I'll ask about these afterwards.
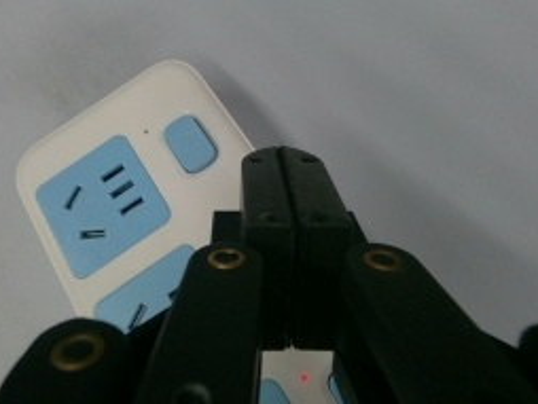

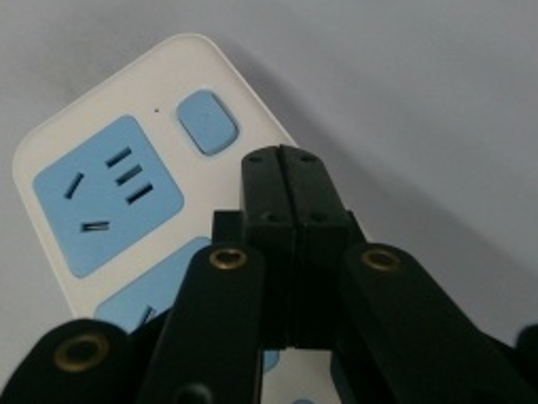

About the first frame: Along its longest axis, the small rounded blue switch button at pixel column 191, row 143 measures 0.7 in.
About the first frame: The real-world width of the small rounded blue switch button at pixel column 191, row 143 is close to 0.5 in.
